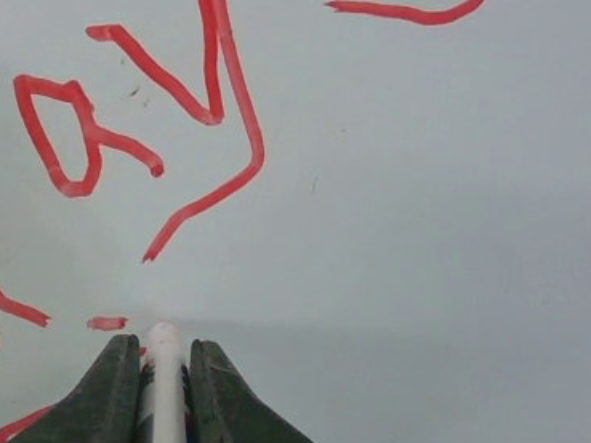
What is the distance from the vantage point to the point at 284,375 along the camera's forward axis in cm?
20.7

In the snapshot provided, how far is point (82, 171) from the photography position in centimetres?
16.2

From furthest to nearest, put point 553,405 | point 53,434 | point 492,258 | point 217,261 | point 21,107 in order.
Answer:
point 553,405
point 492,258
point 217,261
point 21,107
point 53,434

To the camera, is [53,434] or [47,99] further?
[47,99]

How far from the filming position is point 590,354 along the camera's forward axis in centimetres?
27.1

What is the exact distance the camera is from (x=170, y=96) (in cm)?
16.8

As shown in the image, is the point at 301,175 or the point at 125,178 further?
the point at 301,175

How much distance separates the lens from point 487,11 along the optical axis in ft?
0.67

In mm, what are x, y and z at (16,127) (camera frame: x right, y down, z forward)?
(-64, -22, 152)

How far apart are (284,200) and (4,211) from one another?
0.07 metres

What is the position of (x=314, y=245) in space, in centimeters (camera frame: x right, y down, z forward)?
(0.5, 0.7, 19.9)

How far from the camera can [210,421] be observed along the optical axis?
3.70 inches

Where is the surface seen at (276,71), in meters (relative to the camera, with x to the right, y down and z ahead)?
(-0.006, -0.038, 0.180)

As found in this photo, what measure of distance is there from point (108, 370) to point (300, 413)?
0.11 metres

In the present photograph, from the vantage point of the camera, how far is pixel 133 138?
166 millimetres

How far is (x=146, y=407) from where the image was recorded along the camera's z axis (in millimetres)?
113

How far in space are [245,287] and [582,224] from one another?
0.12 metres

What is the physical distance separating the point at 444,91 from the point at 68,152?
0.11 meters

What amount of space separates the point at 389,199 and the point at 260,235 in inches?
1.62

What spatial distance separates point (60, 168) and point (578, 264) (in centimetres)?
17.9

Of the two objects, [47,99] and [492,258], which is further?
[492,258]

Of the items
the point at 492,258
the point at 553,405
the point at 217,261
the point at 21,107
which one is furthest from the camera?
the point at 553,405

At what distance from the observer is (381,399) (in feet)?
0.75
